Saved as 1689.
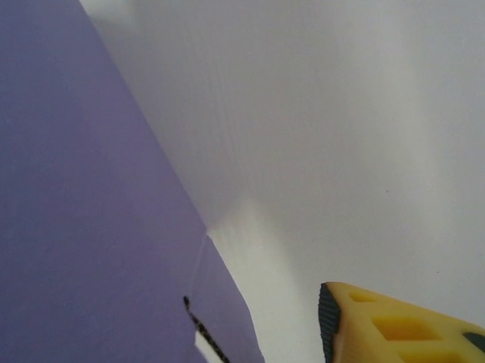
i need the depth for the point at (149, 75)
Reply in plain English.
About 195 millimeters.
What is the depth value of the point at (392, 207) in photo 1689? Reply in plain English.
Approximately 201 millimeters.
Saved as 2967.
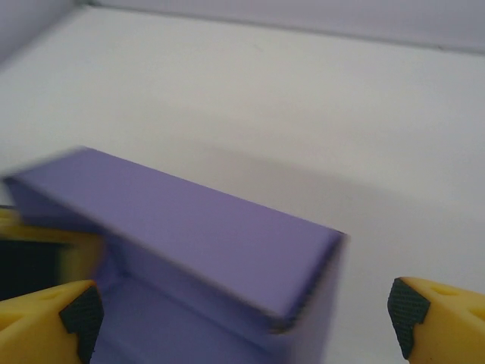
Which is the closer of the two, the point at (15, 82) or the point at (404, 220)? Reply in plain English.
the point at (404, 220)
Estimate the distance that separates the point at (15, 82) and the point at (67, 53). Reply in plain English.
Around 96 millimeters, point to point.
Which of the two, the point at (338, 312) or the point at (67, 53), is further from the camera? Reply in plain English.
The farther one is the point at (67, 53).
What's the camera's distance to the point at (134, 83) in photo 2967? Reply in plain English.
It's about 423 millimeters away.
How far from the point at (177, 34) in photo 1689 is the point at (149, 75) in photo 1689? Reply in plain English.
Roughly 30 millimeters in a straight line.
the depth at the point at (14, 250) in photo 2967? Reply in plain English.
Roughly 147 millimeters from the viewpoint.
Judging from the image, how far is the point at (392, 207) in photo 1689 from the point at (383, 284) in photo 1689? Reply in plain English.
Straight line: 47 millimeters.
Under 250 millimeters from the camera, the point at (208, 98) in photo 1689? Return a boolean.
True
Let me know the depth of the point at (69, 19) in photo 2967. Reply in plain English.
Estimated at 582 millimeters.
